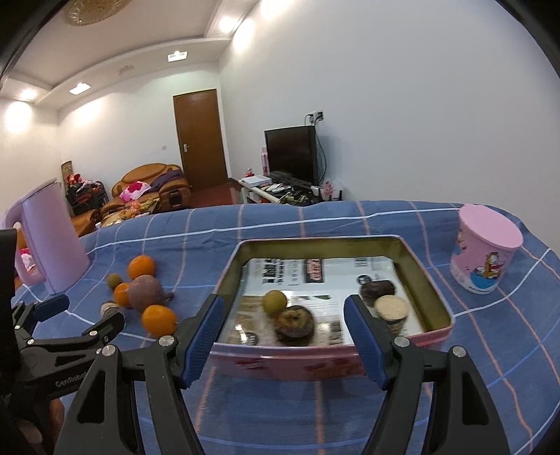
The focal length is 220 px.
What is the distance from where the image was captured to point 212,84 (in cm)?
334.1

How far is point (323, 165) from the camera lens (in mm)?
1574

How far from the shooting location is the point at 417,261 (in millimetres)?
187

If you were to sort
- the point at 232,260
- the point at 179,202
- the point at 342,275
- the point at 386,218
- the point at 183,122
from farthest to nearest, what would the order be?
the point at 183,122, the point at 179,202, the point at 386,218, the point at 342,275, the point at 232,260

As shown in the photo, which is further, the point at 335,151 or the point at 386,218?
the point at 335,151

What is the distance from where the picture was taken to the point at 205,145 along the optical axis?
12.538 feet

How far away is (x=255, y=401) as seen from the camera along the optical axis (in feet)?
0.43

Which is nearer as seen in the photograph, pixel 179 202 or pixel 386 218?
pixel 386 218

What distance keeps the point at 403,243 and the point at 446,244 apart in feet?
0.37

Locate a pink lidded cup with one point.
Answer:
(486, 252)

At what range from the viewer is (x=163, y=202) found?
9.323 ft

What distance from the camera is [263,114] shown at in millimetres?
2206

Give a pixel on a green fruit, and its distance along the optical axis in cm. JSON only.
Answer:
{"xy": [274, 302], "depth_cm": 20.4}

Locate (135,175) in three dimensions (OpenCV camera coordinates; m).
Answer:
(-2.584, -1.162, 3.009)

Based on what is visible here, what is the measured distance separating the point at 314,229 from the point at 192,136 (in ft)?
14.13

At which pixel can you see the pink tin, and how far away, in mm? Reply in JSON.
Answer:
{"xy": [437, 305], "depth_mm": 142}

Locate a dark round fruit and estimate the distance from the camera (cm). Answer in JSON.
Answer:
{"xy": [293, 324], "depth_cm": 17.2}

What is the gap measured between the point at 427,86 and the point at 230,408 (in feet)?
4.03

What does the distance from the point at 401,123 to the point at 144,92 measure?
4.37m

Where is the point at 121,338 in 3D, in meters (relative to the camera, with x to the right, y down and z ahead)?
(-0.188, 0.114, 0.179)

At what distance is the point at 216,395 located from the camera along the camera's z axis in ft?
0.44
